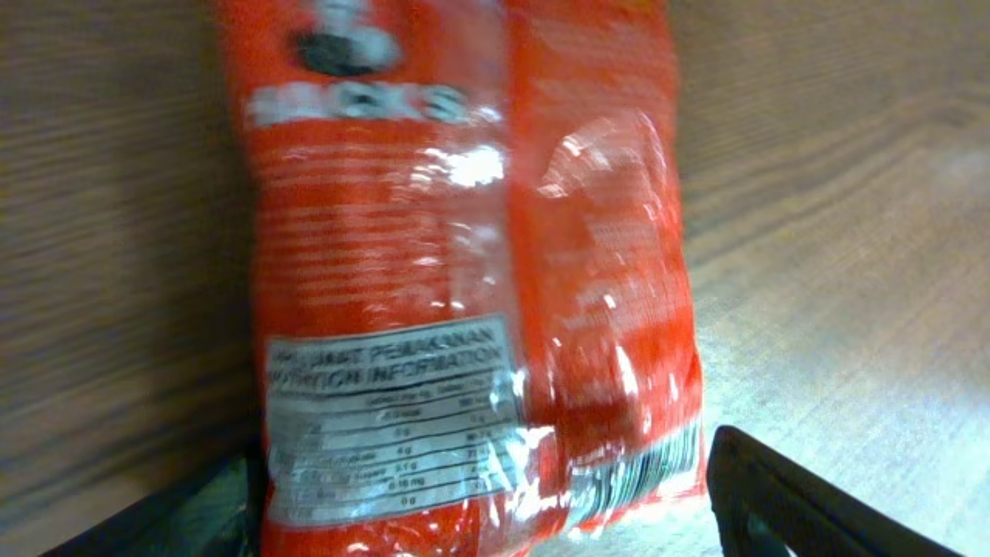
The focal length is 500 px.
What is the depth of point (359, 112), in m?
0.08
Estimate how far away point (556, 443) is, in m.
0.09
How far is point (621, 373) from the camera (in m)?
0.10
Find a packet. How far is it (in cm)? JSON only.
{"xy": [463, 232], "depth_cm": 8.7}
